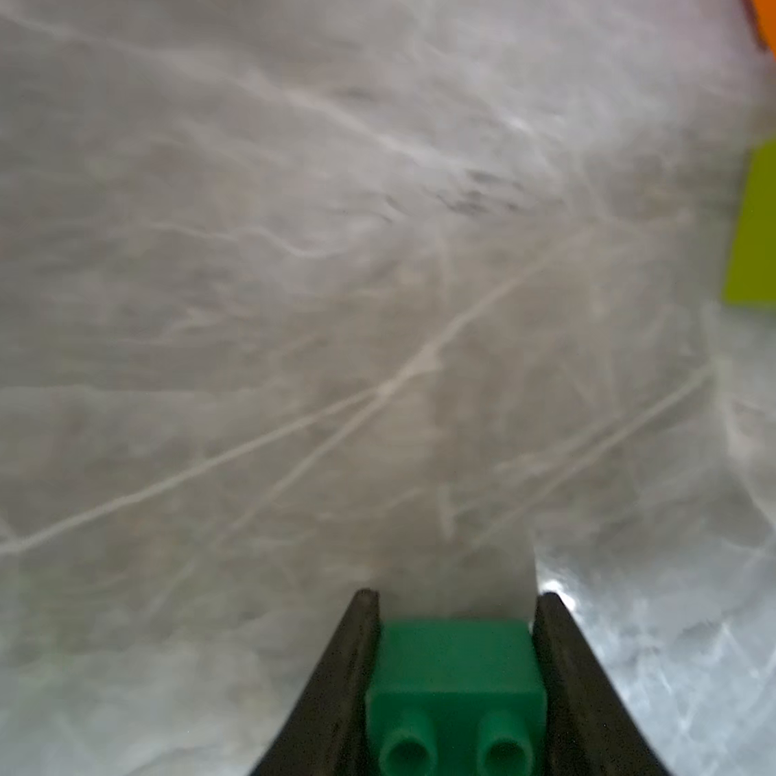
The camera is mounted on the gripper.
The gap between the jaw tips and the dark green lego brick at [454, 694] is about 19 mm.
